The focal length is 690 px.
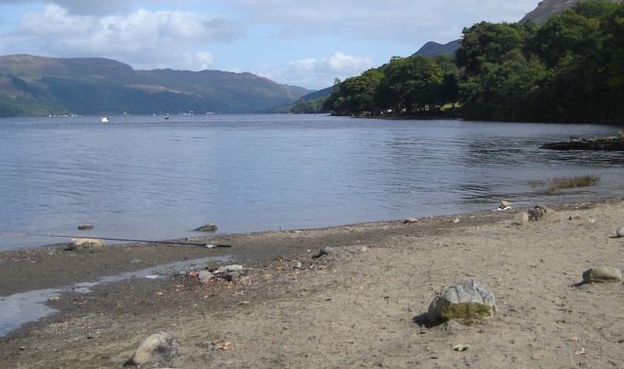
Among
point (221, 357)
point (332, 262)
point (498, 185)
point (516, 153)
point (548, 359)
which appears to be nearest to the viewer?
point (548, 359)

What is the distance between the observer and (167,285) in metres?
12.6

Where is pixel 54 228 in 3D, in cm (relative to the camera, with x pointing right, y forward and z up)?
(-741, 2038, -128)

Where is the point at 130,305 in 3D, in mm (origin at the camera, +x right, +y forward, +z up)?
(-2938, 11405, -1974)

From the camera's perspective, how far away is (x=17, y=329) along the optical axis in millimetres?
10544

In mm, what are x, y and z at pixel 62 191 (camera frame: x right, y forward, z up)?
(-10294, 29190, -300)

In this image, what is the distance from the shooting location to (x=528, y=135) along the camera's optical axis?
62.8 metres

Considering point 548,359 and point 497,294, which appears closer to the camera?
point 548,359

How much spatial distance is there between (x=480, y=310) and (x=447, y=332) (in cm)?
54

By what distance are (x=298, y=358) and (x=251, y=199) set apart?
18860mm

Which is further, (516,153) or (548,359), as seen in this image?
(516,153)

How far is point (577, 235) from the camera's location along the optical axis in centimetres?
1392

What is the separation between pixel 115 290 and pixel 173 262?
2400 millimetres

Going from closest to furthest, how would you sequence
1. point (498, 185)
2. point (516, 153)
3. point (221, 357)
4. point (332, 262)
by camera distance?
1. point (221, 357)
2. point (332, 262)
3. point (498, 185)
4. point (516, 153)

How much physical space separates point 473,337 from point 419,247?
644 centimetres

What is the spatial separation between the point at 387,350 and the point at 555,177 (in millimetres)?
25748

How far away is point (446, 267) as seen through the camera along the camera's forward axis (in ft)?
38.1

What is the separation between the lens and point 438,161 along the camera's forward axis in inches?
1606

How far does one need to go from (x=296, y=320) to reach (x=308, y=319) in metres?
0.17

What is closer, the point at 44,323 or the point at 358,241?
the point at 44,323

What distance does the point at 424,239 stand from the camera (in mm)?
15404

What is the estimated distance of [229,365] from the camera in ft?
25.6

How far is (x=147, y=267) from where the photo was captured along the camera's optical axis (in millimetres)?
14436
